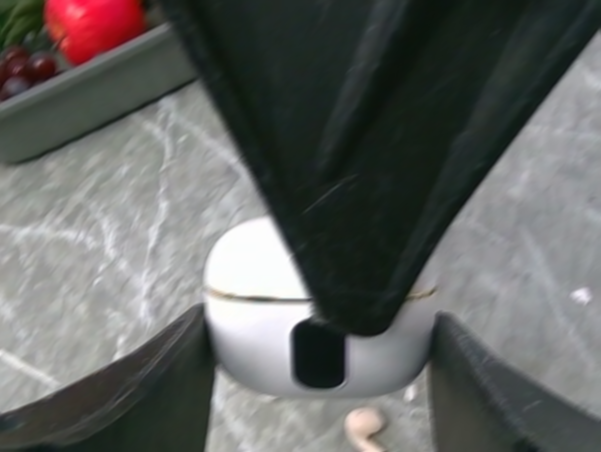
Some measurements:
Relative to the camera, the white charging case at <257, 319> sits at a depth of 12.7 cm.
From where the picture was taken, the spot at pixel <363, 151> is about 9.4 cm away.
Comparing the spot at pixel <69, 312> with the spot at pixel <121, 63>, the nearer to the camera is the spot at pixel <69, 312>.
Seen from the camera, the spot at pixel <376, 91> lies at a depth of 8.8 cm.
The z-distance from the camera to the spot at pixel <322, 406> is 30.5 cm.
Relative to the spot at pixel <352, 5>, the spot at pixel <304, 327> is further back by 4.2 cm.
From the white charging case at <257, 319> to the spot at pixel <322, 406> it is 19.4 cm.
